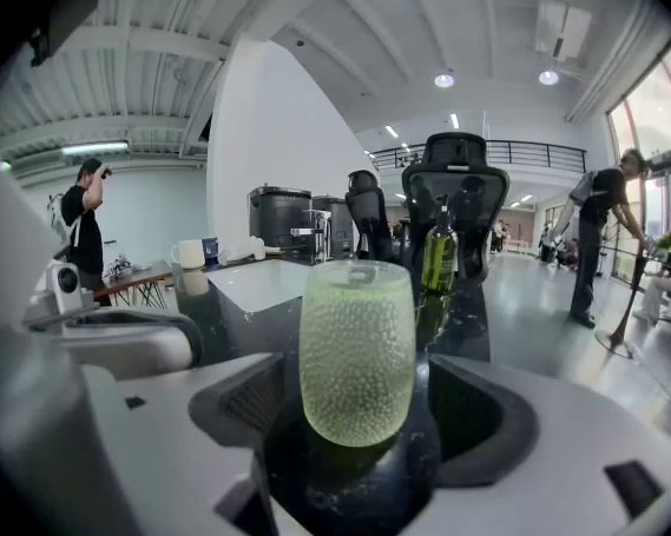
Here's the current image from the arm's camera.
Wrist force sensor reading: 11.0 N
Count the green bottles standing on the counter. There is one green bottle on the counter.
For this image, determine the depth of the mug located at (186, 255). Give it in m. Somewhere near 0.496 m.
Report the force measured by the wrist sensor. 11.0 N
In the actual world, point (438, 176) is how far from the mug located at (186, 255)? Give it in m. Best guess: 1.045 m.
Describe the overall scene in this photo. A textured drinking glass stands on a dark, shiny counter, with a green bottle and black mesh-backed chairs behind it. The counter is in a bright, open room with white walls, a high beamed ceiling and a railed upper level. A person in dark clothes stands on the left with an arm raised, and another leans forward on the right near large windows.
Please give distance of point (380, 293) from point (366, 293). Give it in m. Just about 0.008 m.
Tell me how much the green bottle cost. Can't tell from the photo.
